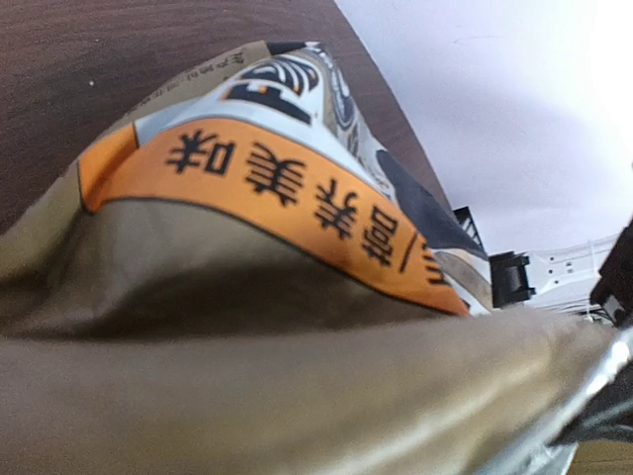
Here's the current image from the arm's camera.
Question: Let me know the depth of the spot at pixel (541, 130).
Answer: 51.4 cm

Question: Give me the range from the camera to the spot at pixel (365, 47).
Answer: 56.5 cm

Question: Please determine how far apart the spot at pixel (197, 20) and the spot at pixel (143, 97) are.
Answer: 13.9 cm

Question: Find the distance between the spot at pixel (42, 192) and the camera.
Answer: 17.7 cm

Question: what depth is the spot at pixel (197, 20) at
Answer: 30.3 cm

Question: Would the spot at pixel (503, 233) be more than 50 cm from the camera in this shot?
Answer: yes

